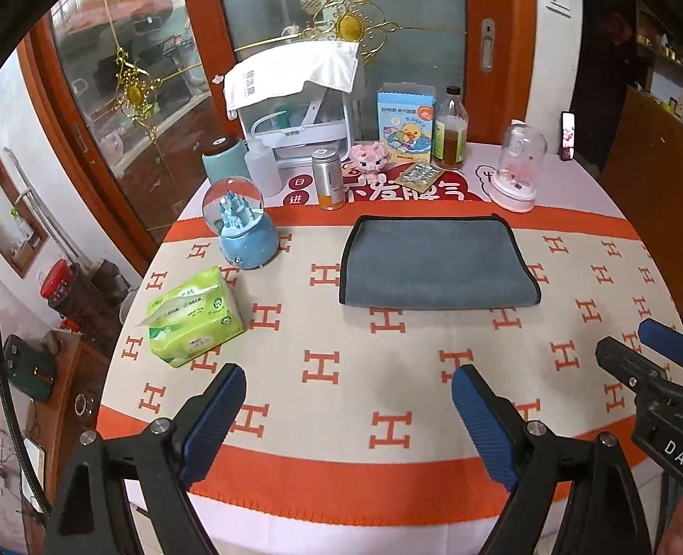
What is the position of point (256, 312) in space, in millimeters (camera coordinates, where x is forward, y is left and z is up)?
(413, 126, -51)

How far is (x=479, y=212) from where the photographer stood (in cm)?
49.9

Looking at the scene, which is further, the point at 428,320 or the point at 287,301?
the point at 287,301

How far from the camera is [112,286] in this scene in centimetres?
122.5

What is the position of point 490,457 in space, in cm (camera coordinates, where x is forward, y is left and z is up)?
(7.0, -4.8, -5.8)

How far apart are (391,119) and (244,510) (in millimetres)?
735

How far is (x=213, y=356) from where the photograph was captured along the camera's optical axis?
0.37 meters

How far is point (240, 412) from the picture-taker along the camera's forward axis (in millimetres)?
319

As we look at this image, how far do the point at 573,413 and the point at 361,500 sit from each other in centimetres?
29.4

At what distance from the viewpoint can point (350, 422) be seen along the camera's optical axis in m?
0.30

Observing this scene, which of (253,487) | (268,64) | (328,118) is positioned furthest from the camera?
(328,118)

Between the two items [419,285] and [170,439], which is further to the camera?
[419,285]

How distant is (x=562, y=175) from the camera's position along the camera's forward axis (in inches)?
22.86

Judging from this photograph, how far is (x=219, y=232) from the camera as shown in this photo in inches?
16.26

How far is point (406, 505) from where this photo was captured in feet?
0.76

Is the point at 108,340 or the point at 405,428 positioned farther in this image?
the point at 108,340

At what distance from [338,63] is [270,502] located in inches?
28.31

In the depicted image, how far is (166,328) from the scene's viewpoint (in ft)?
1.10

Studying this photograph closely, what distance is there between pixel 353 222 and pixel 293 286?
0.17 meters

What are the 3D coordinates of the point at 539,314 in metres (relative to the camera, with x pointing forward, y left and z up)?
(0.353, -0.296, -0.051)

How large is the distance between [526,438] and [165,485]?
10.0 centimetres

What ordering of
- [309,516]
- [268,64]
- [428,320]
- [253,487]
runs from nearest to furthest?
[309,516]
[253,487]
[428,320]
[268,64]

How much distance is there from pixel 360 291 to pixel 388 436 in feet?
0.62
